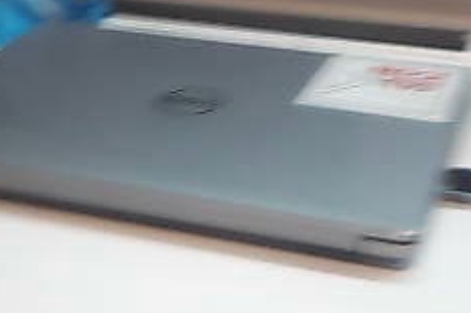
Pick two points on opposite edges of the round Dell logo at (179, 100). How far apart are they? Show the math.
Real size ≈ 4.1 cm
Opposite edges: (155, 100), (222, 100)
Apparent size = 222 − 155 = 67 px
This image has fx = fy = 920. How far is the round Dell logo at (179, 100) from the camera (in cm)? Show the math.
Distance from the camera = focal length × real size ÷ apparent size = 920 × 4.1 ÷ 67 = 56.3 cm
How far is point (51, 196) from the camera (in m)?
0.490
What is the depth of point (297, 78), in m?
0.600
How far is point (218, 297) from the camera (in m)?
0.423
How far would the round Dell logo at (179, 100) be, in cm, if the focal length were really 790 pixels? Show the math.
Distance from the camera = focal length × real size ÷ apparent size = 790 × 4.1 ÷ 67 = 48.3 cm
